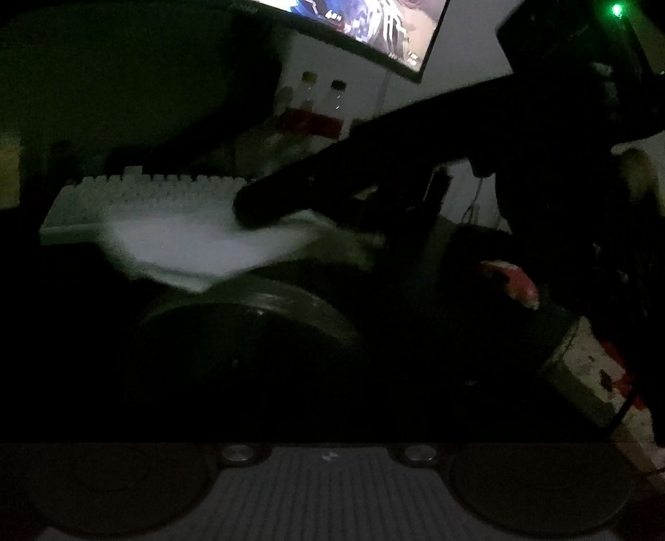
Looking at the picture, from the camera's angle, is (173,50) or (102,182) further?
(173,50)

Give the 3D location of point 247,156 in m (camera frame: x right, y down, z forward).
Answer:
(-0.154, -0.233, 0.542)

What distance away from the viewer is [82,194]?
0.232m

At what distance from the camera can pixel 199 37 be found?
14.33 inches

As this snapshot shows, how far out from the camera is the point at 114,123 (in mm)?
361

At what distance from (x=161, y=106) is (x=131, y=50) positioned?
0.118 m

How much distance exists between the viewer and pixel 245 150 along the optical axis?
0.531 meters

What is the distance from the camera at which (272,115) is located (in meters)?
0.525

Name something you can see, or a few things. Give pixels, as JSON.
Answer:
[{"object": "white tissue", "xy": [178, 240]}, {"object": "lit monitor", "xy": [365, 28]}, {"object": "pale box", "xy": [590, 375]}, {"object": "white keyboard", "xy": [145, 191]}, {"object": "round dark container", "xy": [250, 320]}]

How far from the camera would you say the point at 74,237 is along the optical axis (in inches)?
7.65

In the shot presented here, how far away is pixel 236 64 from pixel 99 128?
25.4cm

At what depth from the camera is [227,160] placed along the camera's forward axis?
521mm

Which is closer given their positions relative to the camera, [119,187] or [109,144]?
[119,187]

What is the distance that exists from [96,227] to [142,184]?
0.314 ft

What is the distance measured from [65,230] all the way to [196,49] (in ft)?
1.264

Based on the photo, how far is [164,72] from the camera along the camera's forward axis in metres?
0.366

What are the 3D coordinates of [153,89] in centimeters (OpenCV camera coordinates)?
(-28.1, -30.5, 37.3)
